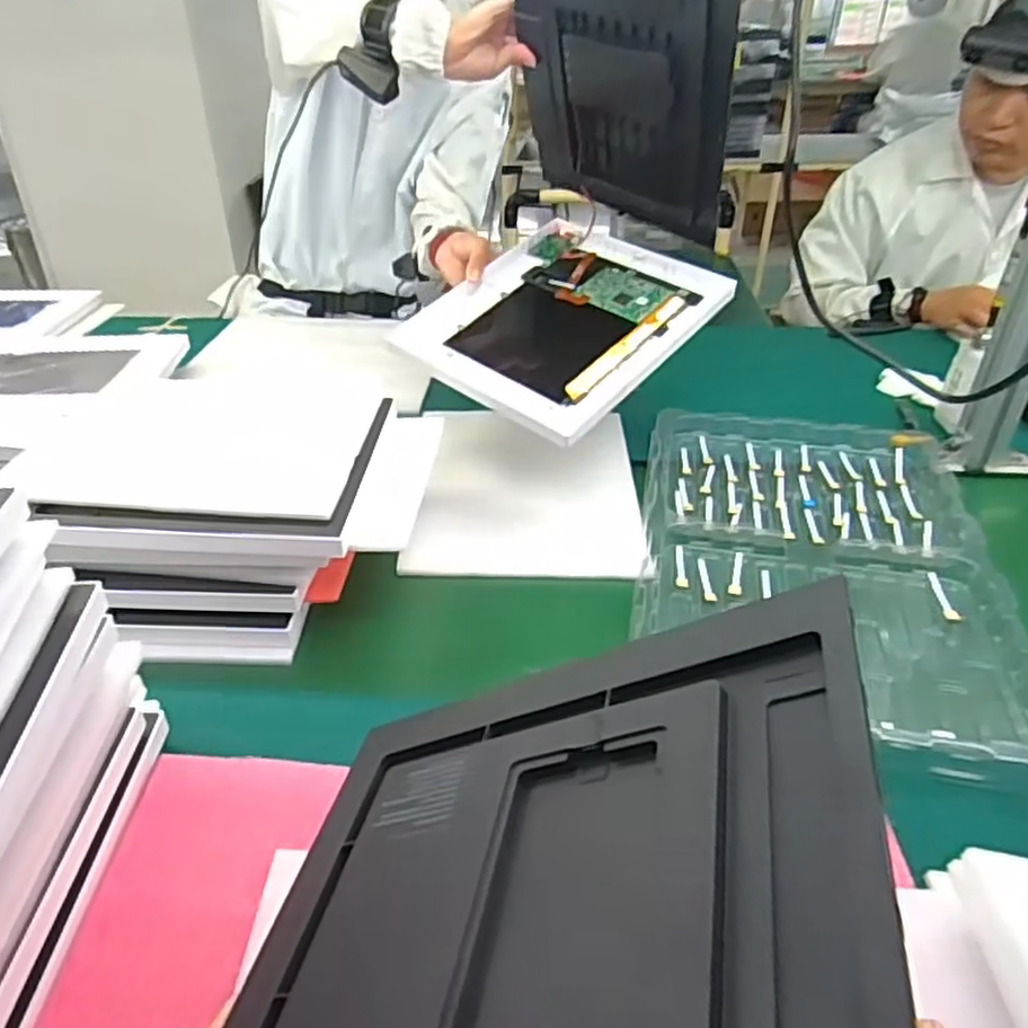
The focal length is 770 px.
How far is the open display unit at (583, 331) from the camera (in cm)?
86.3
